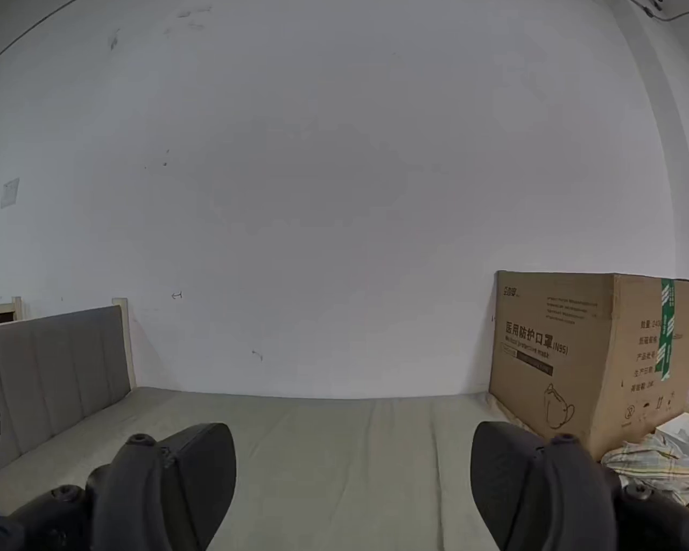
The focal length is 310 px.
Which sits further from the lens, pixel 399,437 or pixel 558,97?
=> pixel 558,97
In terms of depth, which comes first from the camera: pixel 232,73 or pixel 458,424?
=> pixel 458,424
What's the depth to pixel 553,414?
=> 67.3 centimeters
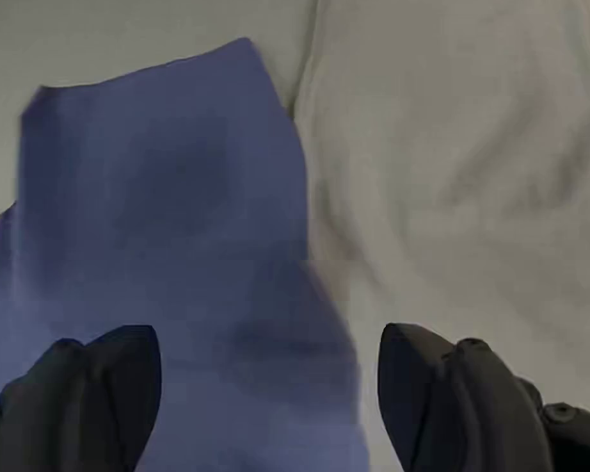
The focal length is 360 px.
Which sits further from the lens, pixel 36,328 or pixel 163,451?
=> pixel 36,328
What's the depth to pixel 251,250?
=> 16.9 centimeters
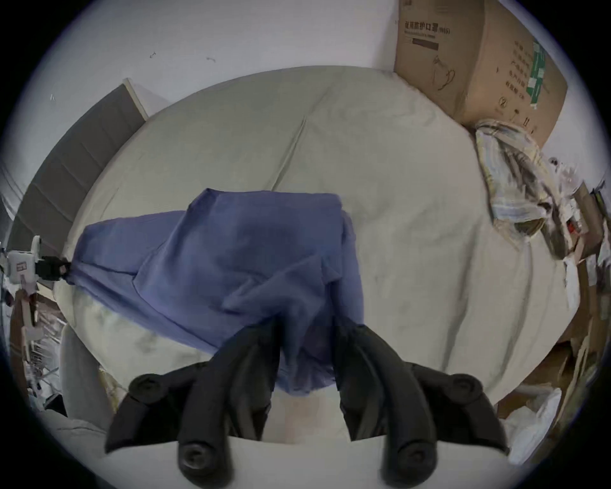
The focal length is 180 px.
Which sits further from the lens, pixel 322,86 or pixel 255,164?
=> pixel 322,86
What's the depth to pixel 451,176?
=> 20.9 centimeters
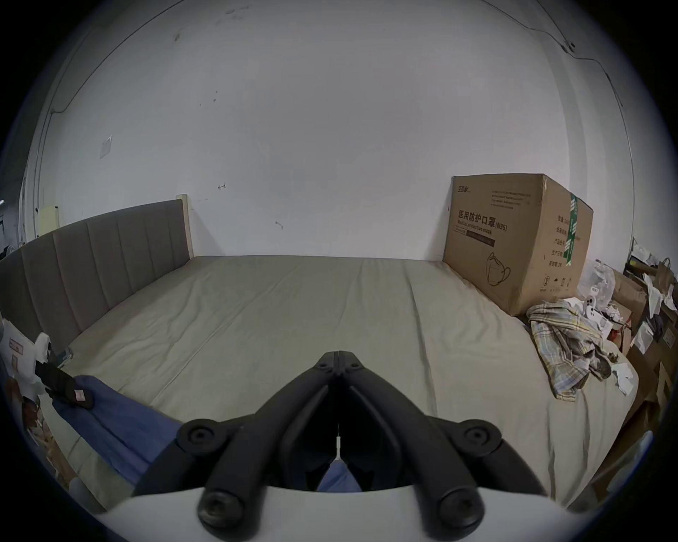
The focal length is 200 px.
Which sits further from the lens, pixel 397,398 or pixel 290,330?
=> pixel 290,330
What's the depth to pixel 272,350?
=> 39.4 centimeters
